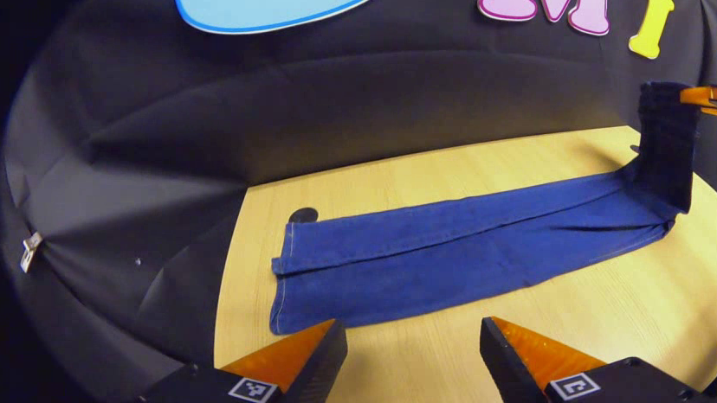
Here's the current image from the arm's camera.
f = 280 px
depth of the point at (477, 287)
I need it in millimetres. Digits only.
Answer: 293
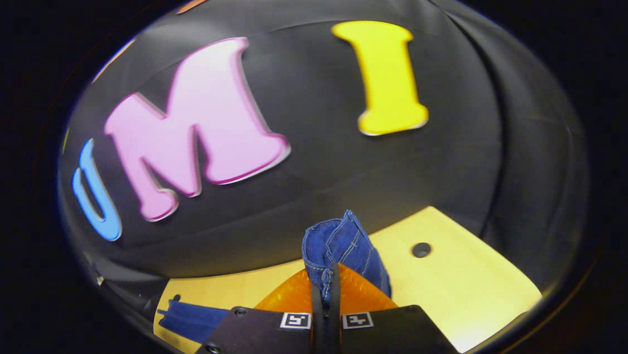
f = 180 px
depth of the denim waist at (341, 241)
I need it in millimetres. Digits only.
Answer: 148
